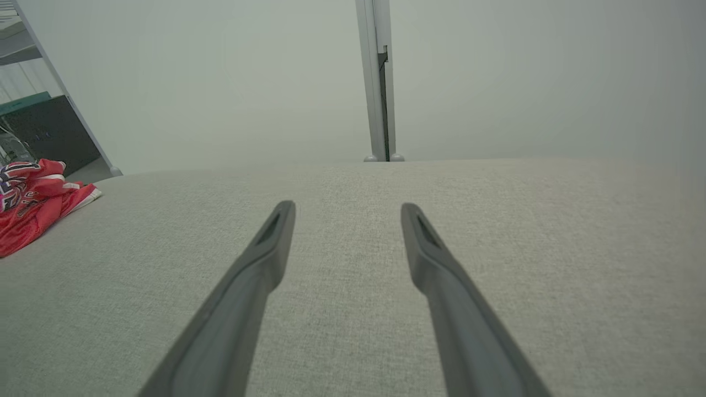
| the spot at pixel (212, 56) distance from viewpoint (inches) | 25.9 |
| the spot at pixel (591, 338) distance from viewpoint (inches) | 6.3 |
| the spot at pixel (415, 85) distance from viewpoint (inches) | 23.6 |
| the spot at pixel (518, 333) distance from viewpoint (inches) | 6.7 |
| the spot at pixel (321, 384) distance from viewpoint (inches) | 6.4 |
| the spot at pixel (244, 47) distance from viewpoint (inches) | 24.8 |
